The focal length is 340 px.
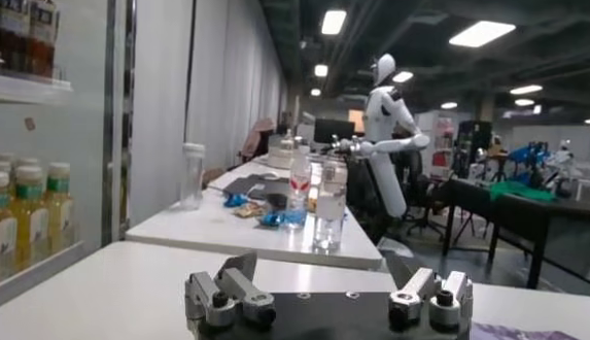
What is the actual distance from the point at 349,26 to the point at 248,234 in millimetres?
6365

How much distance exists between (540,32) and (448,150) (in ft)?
9.143

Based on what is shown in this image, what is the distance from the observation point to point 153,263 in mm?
617

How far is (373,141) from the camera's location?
93.62 inches

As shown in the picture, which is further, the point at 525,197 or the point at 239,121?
the point at 239,121

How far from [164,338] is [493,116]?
322.08 inches

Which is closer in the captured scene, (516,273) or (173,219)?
(173,219)

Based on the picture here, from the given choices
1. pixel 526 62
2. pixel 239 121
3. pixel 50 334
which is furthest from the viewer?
pixel 526 62

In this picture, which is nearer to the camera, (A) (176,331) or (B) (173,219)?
(A) (176,331)

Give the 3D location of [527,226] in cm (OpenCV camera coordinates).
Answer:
(152.0, 36.6, 216.3)

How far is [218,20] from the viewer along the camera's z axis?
3802 millimetres

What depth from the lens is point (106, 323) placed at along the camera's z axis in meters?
0.425

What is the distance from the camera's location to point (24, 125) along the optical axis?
791 mm

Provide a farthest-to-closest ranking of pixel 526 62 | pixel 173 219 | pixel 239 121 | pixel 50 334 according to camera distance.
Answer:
pixel 526 62 > pixel 239 121 > pixel 173 219 > pixel 50 334

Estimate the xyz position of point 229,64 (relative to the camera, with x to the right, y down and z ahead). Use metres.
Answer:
(-0.839, -1.343, 4.382)

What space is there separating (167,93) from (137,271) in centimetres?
236.0

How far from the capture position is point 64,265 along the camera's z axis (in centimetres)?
75.1

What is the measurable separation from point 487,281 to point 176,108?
2954mm

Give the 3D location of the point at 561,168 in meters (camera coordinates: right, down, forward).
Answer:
(5.260, -0.031, 6.542)

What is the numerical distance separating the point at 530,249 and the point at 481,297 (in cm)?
235.8

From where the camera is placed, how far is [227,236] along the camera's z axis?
0.814 m

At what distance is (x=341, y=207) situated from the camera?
31.25 inches

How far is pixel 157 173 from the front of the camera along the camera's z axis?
104.61 inches
